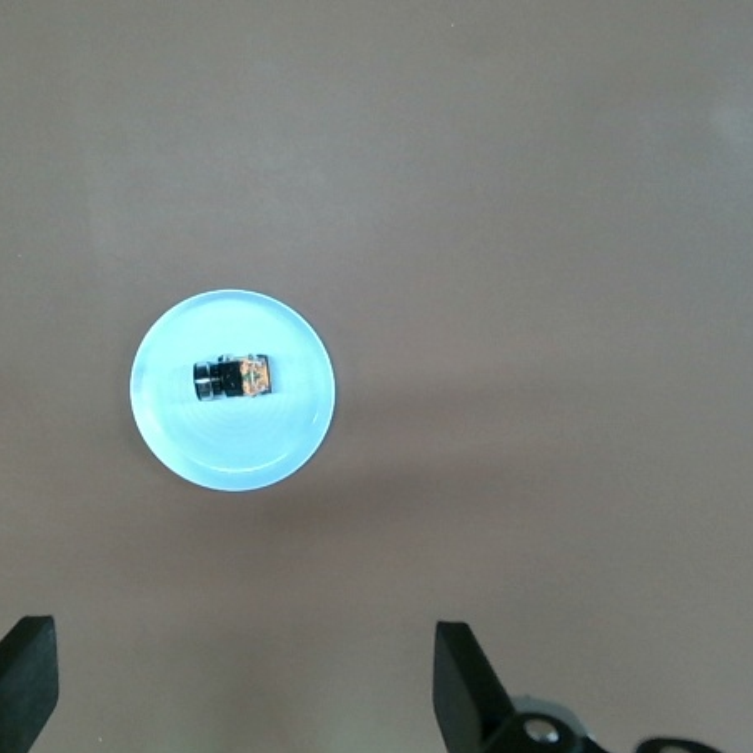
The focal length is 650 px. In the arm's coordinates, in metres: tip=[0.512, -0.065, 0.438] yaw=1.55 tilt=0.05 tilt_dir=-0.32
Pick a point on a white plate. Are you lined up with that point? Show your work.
White plate: pixel (225, 442)
Spot straight below the gripper: (284, 390)
Gap right in the picture ≈ -0.056 m
Gap up in the picture ≈ -0.049 m
Picture right, in the arm's axes = (cos(yaw), sin(yaw)) = (cos(1.55), sin(1.55)) = (0.021, 1.000)
Picture up, in the arm's axes = (-sin(yaw), cos(yaw)) = (-1.000, 0.021)
Move = gap right × picture right + gap up × picture up = -0.056 × (0.021, 1.000) + (-0.049) × (-1.000, 0.021) = (0.048, -0.057) m
New position = tip + move = (0.512, -0.065) + (0.048, -0.057) = (0.560, -0.122) m
Distance to move = √(0.048² + (-0.057)²) = 0.075 m
Lined up (within 0.02 m)? 0.075 ≥ 0.02, so no
